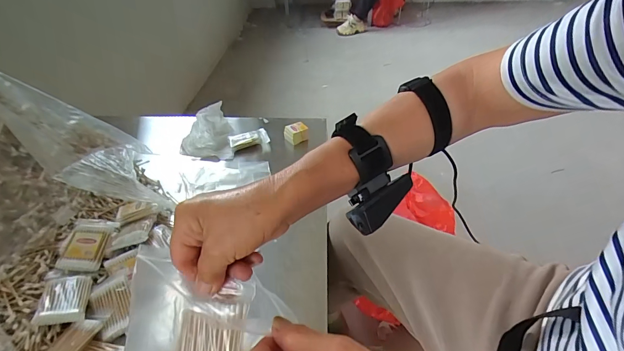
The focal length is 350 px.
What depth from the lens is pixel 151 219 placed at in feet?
1.946

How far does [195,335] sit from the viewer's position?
11.28 inches

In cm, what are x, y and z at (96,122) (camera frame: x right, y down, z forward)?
(-42.9, -10.5, 69.0)

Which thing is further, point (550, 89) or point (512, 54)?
point (512, 54)

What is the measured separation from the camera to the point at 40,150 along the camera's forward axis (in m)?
0.575

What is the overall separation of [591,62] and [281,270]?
1.515ft

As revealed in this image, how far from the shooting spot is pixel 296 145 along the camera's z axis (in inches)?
32.73

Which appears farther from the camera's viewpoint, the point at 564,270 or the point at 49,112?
the point at 49,112

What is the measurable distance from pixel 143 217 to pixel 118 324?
0.195m

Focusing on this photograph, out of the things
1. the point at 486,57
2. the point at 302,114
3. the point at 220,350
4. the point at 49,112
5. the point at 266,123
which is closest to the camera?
the point at 220,350

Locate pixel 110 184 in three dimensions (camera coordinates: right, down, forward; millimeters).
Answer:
(-326, 15, 562)

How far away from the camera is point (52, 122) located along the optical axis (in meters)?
0.627

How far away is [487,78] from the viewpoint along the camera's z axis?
0.309 metres

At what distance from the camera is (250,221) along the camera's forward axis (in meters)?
0.264

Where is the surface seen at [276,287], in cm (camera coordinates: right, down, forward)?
(-5.6, 17.6, 54.7)

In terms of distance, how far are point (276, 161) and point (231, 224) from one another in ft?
1.883

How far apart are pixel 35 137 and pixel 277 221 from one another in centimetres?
55.1

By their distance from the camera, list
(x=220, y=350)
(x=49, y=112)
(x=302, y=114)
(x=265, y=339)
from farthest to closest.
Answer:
1. (x=302, y=114)
2. (x=49, y=112)
3. (x=220, y=350)
4. (x=265, y=339)

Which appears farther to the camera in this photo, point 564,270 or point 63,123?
point 63,123

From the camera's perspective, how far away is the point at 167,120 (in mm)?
938

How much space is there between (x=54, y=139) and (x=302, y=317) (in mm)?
537

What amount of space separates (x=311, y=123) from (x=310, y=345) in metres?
0.727

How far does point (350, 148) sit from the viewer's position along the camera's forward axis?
29.7 cm
